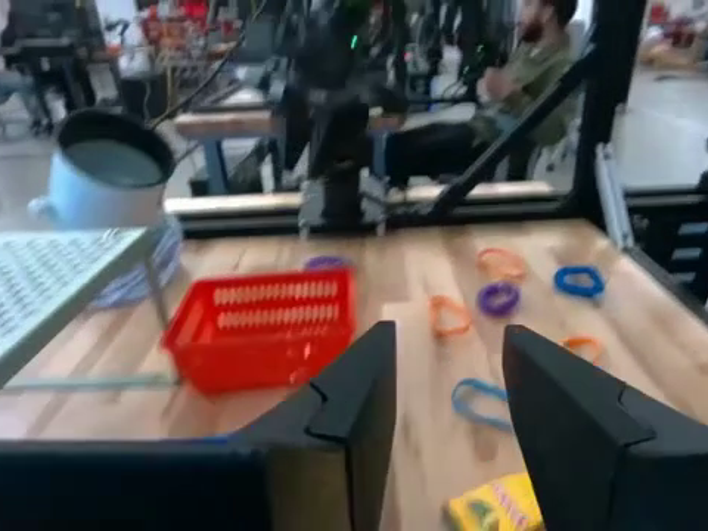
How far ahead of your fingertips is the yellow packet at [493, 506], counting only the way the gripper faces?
Roughly 12.4 cm
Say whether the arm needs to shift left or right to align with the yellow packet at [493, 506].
Right
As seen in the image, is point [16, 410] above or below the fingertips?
Below
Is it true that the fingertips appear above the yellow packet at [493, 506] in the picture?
Yes
